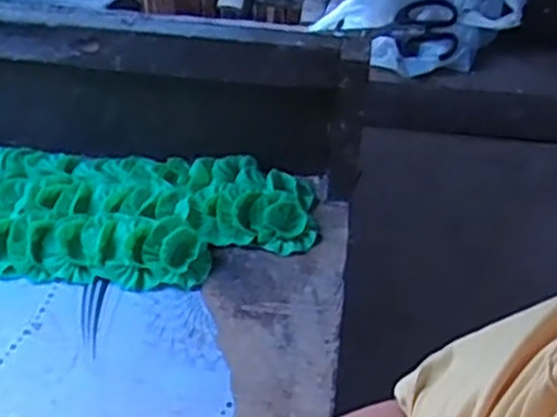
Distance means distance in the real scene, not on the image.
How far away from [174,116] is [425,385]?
1.720ft

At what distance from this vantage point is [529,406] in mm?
283

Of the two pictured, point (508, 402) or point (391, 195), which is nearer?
point (508, 402)

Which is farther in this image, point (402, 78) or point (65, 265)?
point (402, 78)

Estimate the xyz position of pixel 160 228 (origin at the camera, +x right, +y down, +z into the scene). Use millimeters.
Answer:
(-118, 20, 765)

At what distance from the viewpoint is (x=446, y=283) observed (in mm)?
1031

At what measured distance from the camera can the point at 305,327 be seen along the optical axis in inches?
28.39

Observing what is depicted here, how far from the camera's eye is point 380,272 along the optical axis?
1.039 meters

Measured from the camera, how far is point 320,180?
85.1 cm

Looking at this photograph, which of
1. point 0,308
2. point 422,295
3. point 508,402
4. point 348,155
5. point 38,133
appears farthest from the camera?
point 422,295

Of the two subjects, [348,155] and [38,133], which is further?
[38,133]

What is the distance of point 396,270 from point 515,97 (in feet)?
1.018

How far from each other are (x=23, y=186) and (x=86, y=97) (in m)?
0.119

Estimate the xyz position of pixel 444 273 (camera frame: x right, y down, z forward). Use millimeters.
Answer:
(223, 87, 1013)

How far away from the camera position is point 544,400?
27.8 cm

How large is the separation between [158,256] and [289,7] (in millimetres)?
390

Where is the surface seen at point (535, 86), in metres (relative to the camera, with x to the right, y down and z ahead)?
(0.276, -0.131, 0.823)

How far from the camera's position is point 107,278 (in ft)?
2.468

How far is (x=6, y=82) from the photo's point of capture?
82.8cm

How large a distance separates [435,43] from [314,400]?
0.420 metres

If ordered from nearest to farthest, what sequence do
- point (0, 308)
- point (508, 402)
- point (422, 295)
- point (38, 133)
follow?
point (508, 402)
point (0, 308)
point (38, 133)
point (422, 295)

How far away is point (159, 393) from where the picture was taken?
66.8 centimetres
